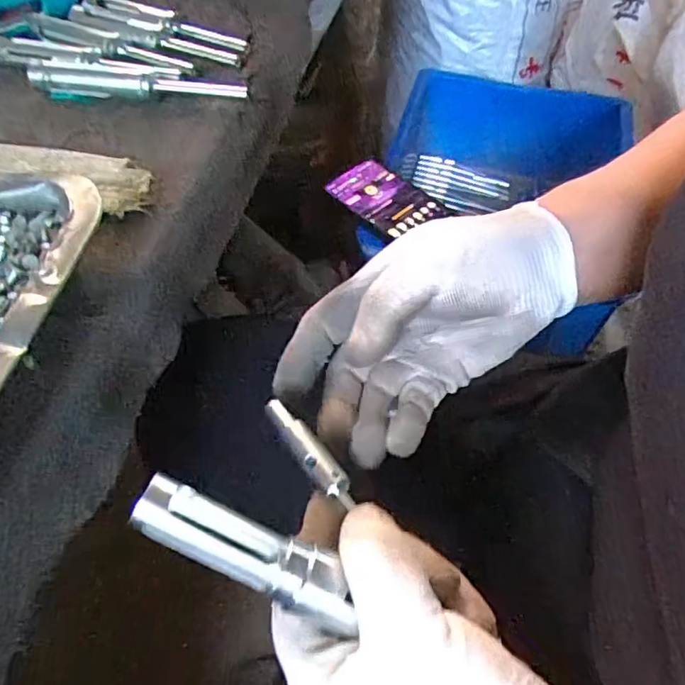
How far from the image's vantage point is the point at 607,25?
0.749 m

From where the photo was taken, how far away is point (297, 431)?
0.228 metres

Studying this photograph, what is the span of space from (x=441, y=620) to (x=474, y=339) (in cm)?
13.2

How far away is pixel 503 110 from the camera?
74.3 centimetres

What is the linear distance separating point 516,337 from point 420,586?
0.435ft

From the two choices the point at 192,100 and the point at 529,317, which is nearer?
the point at 529,317

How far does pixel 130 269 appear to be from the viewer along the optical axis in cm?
27.2

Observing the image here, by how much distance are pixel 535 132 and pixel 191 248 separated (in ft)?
2.021

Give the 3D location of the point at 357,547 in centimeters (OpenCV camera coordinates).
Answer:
(0.5, 6.8, 18.7)

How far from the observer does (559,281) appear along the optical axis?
0.260 metres

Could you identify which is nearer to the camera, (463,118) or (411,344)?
(411,344)

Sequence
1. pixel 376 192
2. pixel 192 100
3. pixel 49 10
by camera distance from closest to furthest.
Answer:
pixel 192 100 → pixel 49 10 → pixel 376 192

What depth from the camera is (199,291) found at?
0.292 meters

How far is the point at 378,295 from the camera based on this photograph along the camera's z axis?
240mm

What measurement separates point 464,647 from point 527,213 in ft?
0.590

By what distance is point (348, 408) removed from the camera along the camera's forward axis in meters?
0.257

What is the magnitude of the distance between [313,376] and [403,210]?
1.028ft

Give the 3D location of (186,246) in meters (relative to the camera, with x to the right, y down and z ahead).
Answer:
(-0.081, -0.050, 0.290)

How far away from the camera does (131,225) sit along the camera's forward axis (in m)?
0.273

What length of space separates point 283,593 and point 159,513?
48mm

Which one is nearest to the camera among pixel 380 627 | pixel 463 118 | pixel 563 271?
pixel 380 627

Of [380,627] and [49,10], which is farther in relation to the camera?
[49,10]

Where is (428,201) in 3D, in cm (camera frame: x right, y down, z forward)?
(8.5, -13.9, 55.0)
